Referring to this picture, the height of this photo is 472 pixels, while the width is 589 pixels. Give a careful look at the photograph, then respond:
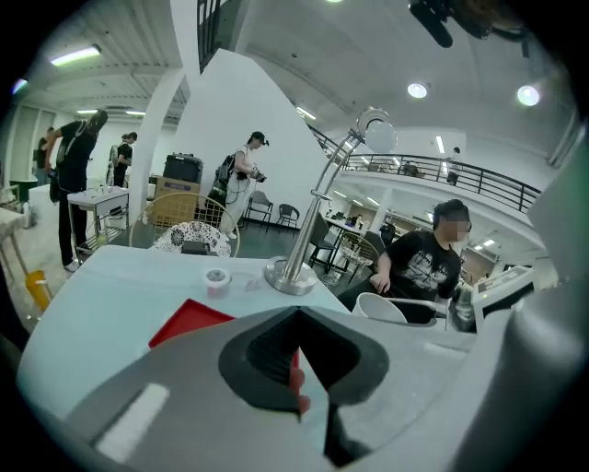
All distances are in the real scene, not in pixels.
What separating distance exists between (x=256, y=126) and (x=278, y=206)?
1776 millimetres

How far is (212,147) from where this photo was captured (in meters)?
2.076

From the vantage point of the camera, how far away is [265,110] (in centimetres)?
222.5

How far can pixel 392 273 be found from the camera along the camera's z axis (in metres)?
0.728

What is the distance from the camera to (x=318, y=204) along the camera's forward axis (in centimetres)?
32.3

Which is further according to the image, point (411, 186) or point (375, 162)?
point (375, 162)

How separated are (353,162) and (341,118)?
2.206 meters

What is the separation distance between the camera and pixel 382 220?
13.159 feet

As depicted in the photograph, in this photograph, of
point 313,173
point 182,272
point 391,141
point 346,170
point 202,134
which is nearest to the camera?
point 391,141

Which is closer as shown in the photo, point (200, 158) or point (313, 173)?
point (200, 158)

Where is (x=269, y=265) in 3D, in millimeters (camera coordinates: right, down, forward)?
(-70, 76, 364)

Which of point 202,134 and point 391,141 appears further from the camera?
point 202,134

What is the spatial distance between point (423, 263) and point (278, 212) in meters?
2.906

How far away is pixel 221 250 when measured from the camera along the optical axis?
684mm

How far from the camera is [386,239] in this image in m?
3.256

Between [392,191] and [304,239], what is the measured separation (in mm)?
4674

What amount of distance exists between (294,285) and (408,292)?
710 millimetres

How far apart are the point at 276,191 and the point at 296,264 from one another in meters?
2.894

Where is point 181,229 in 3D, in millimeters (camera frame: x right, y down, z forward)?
(-604, -45, 619)

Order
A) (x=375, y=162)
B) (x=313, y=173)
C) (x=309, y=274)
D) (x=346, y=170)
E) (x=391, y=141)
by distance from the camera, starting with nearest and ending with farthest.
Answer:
(x=391, y=141) < (x=309, y=274) < (x=313, y=173) < (x=375, y=162) < (x=346, y=170)

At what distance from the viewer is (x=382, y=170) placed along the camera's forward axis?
420.4 cm

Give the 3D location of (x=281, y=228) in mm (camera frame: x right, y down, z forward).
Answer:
(-351, -230, 3396)

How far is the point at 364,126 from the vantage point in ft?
0.591
